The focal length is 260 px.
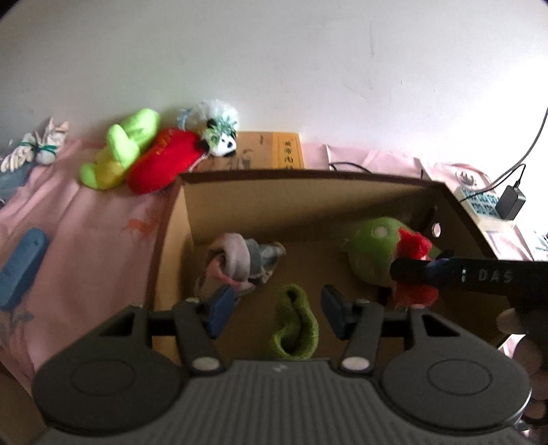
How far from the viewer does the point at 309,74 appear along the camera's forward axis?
41.3 centimetres

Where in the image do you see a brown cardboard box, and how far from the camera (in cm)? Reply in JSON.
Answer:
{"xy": [274, 202], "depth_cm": 27.1}

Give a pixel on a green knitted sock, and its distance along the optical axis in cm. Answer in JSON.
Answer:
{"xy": [296, 325], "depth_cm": 18.7}

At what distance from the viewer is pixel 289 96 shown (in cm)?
44.5

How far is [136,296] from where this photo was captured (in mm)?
266

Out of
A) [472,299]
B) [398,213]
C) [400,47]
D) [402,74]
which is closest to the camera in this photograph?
[472,299]

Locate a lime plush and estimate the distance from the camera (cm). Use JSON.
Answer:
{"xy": [120, 151], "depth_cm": 32.3}

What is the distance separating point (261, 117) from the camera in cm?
47.6

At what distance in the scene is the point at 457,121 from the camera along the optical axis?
1.530 ft

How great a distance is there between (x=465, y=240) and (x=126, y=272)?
426mm

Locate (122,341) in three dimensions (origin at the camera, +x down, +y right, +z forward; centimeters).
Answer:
(3.6, -5.0, 6.2)

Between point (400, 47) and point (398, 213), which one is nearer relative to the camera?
point (398, 213)

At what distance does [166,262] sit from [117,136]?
0.862 ft

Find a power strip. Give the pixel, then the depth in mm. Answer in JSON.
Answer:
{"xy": [483, 202], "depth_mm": 403}

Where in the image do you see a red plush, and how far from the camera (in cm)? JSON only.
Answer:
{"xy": [164, 161], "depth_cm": 35.6}

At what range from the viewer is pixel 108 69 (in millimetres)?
350

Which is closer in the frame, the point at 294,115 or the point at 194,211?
the point at 194,211

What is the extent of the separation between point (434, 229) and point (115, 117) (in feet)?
2.087

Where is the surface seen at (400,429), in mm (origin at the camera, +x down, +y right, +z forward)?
(41, 24, 35)

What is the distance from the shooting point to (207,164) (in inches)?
16.25

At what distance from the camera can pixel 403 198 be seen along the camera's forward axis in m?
0.292

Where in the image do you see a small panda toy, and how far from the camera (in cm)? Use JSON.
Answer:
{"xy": [219, 137], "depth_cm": 40.8}

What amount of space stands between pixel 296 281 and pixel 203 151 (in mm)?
273
